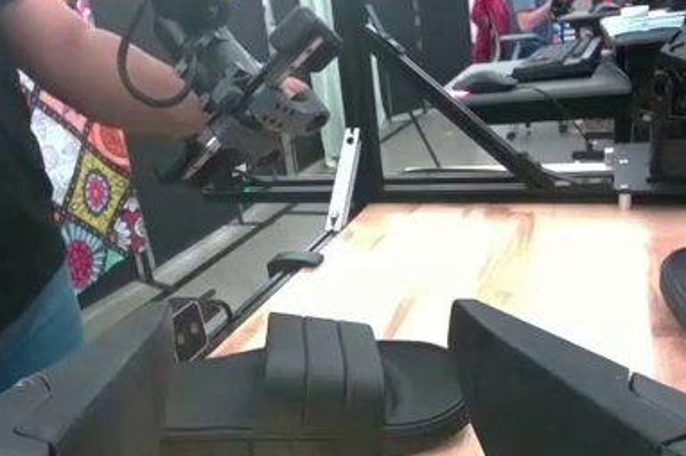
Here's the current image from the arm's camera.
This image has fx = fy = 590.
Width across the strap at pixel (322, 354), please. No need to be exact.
73 millimetres
